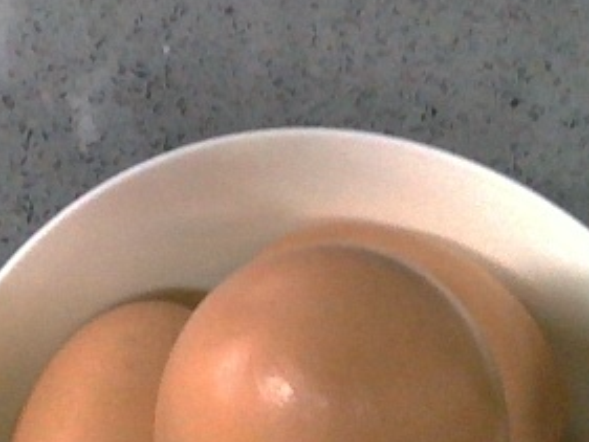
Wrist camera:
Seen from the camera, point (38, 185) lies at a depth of nineteen centimetres.
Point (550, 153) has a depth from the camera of twenty centimetres.
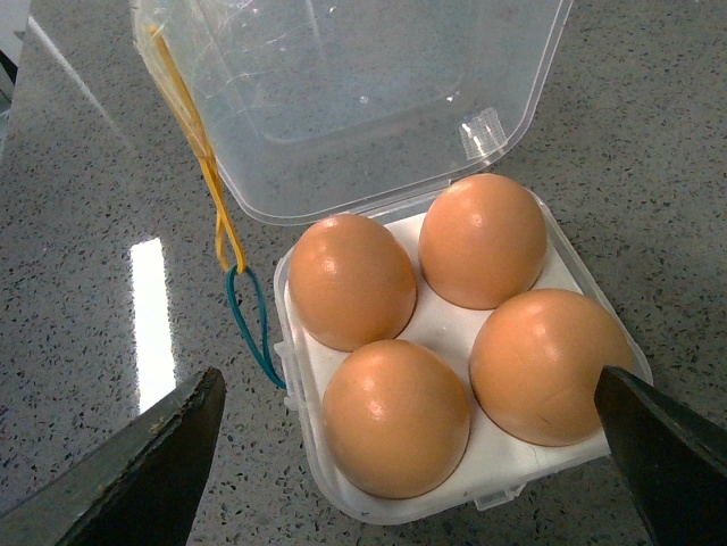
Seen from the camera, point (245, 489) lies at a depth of sixteen centimetres.
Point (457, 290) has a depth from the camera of fourteen centimetres.
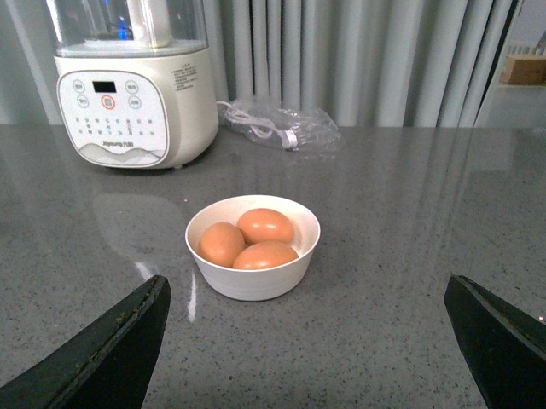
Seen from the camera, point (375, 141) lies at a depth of sixty-five centimetres.
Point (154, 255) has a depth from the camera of thirty-five centimetres.
